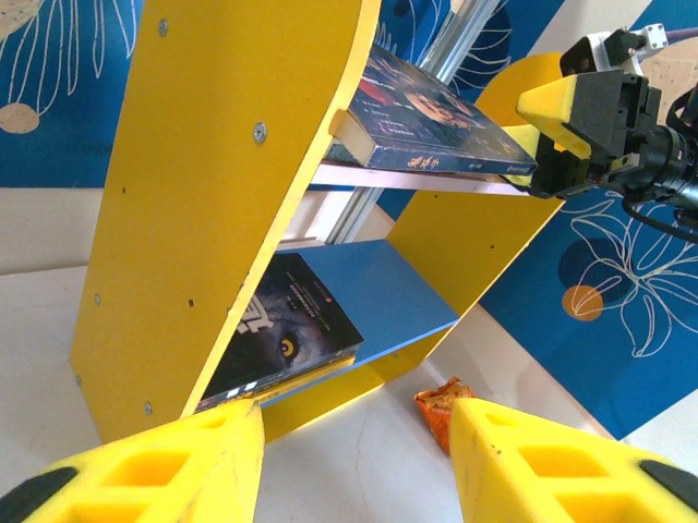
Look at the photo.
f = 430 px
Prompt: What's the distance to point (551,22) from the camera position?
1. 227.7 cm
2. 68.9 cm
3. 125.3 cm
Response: 2

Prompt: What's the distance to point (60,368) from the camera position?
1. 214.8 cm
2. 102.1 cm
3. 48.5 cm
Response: 3

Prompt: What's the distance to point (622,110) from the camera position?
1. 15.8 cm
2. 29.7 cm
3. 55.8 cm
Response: 2

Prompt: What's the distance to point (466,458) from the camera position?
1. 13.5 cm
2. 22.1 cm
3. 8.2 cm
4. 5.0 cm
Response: 3

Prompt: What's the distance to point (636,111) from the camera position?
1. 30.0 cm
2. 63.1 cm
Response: 1

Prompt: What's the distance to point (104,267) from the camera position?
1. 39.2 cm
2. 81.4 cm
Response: 1

